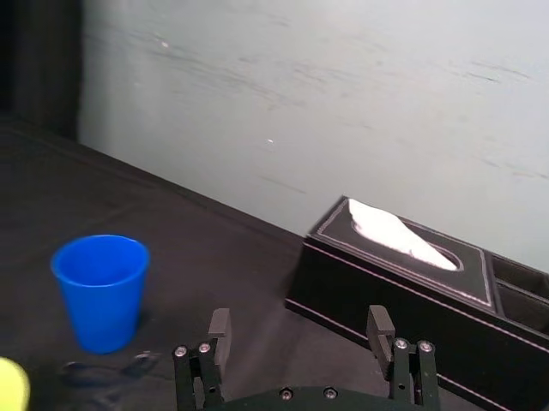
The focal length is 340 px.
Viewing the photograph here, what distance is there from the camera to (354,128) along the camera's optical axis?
669 millimetres

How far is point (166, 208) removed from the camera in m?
0.493

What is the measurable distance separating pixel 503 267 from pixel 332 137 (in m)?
0.412

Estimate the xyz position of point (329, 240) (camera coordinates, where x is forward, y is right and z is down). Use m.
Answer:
(0.323, 0.050, 0.028)

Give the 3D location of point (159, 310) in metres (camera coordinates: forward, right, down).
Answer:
(0.327, -0.115, 0.097)

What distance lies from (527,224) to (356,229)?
441 mm

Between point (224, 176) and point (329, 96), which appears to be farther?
point (224, 176)

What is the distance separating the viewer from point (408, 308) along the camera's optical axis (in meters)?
0.303

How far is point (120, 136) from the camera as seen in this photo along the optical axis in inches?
37.37

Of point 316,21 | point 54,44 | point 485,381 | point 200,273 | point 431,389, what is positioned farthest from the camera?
point 54,44

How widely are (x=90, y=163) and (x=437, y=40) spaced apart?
2.040ft

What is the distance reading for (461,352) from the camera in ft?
0.967

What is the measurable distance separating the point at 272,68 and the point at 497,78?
0.407m

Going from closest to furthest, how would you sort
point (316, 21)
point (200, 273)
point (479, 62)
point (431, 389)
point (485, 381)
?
point (431, 389) < point (485, 381) < point (200, 273) < point (479, 62) < point (316, 21)

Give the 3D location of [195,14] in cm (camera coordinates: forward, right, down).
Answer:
(73.2, -18.0, -42.9)

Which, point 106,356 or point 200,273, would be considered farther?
point 200,273

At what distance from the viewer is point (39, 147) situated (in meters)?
0.582

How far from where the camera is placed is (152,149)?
914 millimetres

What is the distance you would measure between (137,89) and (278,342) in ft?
2.585

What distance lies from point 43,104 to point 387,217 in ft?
2.866

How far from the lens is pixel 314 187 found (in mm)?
748

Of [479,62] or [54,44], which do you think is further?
[54,44]

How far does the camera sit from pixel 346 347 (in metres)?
0.336
